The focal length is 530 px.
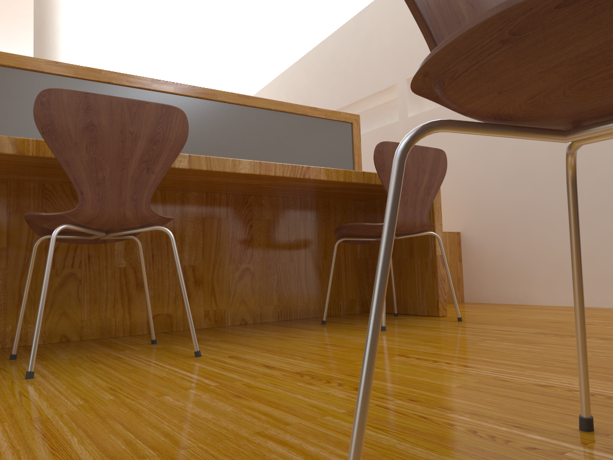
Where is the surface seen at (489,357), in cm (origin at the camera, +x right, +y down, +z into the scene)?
(44, 30, 127)

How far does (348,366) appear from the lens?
122cm

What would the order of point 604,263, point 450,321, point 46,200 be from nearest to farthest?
1. point 46,200
2. point 450,321
3. point 604,263

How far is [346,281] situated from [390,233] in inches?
83.5

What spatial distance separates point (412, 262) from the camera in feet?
7.97

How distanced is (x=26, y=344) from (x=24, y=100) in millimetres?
853

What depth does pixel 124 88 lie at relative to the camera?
2098 mm

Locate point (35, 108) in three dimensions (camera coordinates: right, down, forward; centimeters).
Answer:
(-65, -29, 127)

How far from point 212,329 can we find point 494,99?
1817 mm

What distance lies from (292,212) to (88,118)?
1235 mm

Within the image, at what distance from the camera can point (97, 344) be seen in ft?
5.84

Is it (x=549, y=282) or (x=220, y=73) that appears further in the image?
(x=220, y=73)

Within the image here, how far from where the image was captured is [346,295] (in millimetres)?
2586

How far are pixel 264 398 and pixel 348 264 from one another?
5.54 ft

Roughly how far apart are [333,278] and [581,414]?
1.86m

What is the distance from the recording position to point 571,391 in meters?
0.92

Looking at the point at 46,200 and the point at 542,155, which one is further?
the point at 542,155

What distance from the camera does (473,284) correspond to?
10.1ft

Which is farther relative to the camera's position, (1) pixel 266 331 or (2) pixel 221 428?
(1) pixel 266 331

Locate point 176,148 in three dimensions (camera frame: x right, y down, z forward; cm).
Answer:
(-36, -23, 147)

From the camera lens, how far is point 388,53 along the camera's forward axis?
12.1ft

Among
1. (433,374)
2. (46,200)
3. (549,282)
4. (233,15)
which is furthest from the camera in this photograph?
(233,15)

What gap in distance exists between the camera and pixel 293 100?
15.4 ft
